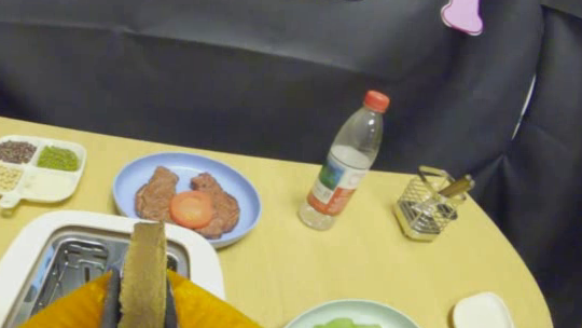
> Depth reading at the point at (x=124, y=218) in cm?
19.1 cm
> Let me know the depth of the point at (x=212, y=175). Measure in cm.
53.9 cm
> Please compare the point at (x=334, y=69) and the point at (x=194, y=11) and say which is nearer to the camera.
The point at (x=194, y=11)
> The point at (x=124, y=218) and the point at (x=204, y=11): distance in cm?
56.6 cm
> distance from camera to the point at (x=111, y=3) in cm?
52.7 cm
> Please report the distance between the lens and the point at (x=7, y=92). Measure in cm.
52.2 cm
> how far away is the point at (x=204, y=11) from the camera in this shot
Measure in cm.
60.6 cm
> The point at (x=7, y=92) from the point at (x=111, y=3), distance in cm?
31.6 cm
